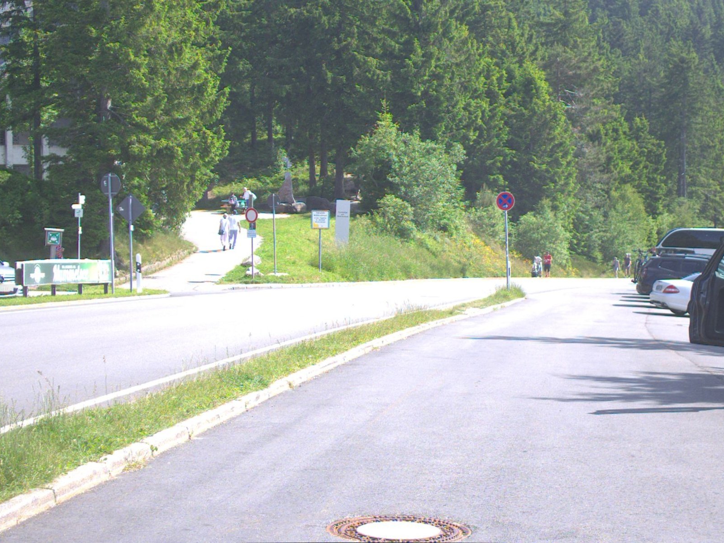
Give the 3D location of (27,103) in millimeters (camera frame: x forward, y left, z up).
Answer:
(70531, 15223, 7592)

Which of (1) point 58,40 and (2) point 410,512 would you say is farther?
(1) point 58,40

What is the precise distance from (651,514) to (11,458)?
3.68 metres

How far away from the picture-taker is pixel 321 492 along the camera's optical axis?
9.58 m

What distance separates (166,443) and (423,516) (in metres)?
2.74

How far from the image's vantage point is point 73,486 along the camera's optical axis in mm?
8978

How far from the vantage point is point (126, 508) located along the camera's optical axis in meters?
8.81

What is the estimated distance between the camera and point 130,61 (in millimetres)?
59137

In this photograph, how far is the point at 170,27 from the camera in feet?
191

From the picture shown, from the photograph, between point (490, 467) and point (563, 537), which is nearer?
point (563, 537)

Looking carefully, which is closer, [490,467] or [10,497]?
[10,497]

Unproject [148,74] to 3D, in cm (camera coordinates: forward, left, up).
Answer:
(5680, 783, 718)

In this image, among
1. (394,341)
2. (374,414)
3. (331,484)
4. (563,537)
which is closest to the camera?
(563,537)

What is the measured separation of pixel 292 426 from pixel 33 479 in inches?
164

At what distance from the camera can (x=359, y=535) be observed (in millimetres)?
8366

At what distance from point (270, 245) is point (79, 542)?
6450 cm

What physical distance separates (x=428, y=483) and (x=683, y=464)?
6.70 ft

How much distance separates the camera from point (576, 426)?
12927 mm

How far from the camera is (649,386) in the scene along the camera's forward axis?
16800 millimetres

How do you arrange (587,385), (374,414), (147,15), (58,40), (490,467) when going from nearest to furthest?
1. (490,467)
2. (374,414)
3. (587,385)
4. (147,15)
5. (58,40)

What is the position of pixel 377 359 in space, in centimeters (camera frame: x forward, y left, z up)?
(1960, -19, -111)

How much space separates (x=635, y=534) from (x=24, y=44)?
6534cm

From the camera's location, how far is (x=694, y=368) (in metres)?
19.5
